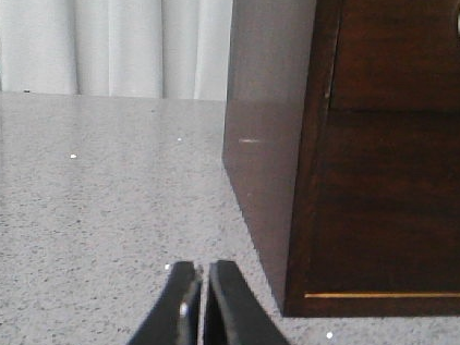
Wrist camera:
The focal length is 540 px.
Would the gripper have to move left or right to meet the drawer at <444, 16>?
Right.
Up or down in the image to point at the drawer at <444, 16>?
Up.
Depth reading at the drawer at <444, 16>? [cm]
~24.9 centimetres.
